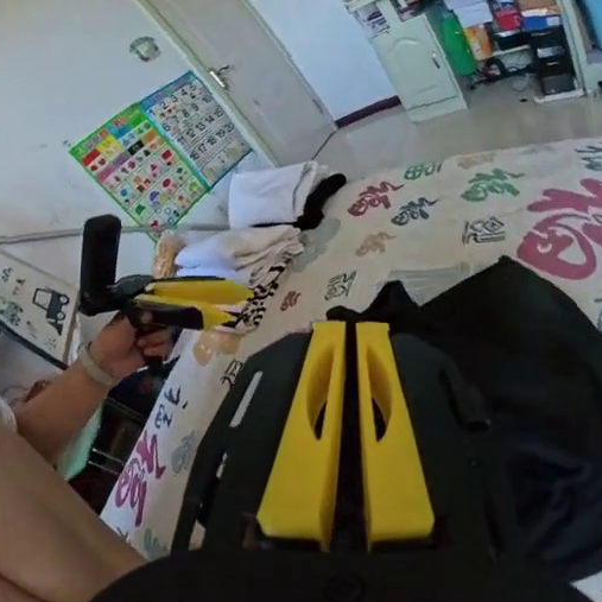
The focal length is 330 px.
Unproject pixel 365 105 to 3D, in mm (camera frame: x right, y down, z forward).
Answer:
(469, -1599, 2451)

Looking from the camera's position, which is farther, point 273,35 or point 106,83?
point 273,35

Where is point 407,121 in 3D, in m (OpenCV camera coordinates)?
(0.665, -1.201, 1.979)

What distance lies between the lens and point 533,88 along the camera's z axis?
134.7cm

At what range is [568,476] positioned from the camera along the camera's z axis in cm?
18.5

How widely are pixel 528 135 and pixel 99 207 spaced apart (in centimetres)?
201.0

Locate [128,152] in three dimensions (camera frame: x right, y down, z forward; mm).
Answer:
(-903, -768, 1555)

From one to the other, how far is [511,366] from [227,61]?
244.9 centimetres

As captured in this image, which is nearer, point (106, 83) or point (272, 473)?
point (272, 473)

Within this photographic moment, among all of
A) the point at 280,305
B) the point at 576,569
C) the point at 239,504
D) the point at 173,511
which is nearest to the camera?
the point at 239,504

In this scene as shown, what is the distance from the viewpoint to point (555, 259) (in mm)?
318

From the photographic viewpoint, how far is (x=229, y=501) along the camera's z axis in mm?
61

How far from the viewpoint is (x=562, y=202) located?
364 mm

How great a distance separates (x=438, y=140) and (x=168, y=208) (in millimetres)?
1474

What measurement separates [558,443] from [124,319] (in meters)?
0.461

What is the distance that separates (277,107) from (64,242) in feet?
5.530

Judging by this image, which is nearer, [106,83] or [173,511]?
[173,511]

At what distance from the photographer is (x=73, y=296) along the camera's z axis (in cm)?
137.1

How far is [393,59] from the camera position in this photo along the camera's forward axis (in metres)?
1.599

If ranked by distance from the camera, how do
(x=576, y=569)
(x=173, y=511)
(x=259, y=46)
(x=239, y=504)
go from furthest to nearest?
(x=259, y=46) > (x=173, y=511) > (x=576, y=569) > (x=239, y=504)

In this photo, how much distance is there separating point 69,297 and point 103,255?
52.10 inches

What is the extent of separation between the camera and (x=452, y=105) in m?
1.672

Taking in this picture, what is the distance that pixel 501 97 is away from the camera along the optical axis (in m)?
1.528
